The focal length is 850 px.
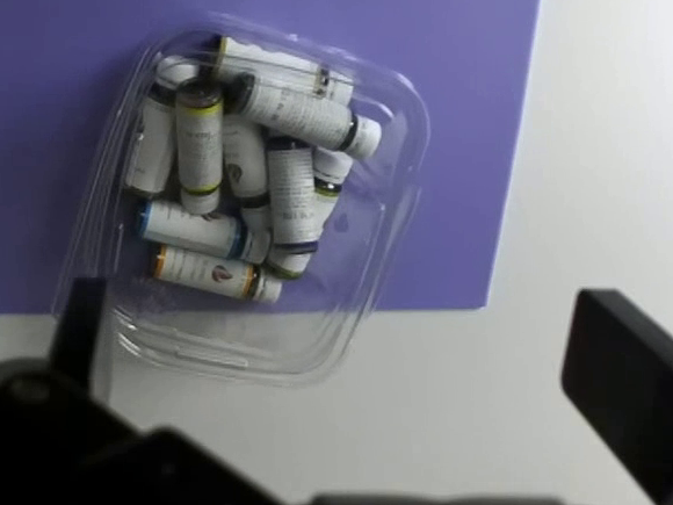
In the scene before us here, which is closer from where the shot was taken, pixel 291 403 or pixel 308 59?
pixel 308 59

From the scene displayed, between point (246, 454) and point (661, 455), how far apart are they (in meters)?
0.474

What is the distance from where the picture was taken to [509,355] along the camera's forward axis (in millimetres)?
596

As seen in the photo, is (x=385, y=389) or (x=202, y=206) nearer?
(x=202, y=206)

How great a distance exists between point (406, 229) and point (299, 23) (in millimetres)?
145

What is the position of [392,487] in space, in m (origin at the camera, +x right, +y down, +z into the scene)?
(0.037, 0.167, 0.631)

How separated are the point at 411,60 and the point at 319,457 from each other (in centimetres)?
28.3

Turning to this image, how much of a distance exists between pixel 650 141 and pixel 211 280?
27.2 centimetres

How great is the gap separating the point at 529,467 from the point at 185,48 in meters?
0.393

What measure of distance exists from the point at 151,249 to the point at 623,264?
11.77 inches

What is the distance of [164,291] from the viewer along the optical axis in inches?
20.29

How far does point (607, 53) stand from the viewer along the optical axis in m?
0.508

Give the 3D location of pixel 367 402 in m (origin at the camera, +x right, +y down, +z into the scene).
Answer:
(0.019, 0.101, 0.591)

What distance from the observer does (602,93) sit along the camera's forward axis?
20.44 inches

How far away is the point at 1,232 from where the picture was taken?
0.476 meters

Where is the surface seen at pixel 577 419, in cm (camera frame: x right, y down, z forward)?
(16.2, 11.5, 63.4)

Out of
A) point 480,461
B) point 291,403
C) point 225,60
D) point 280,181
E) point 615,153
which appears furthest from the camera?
point 480,461

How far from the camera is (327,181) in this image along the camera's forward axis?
48.1cm

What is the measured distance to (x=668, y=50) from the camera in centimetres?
51.5

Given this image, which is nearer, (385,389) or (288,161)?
(288,161)

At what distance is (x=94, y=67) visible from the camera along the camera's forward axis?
1.456ft

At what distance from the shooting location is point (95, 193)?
0.477 meters

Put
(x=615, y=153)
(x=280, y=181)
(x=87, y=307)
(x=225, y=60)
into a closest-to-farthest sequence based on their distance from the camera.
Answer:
(x=87, y=307) < (x=225, y=60) < (x=280, y=181) < (x=615, y=153)
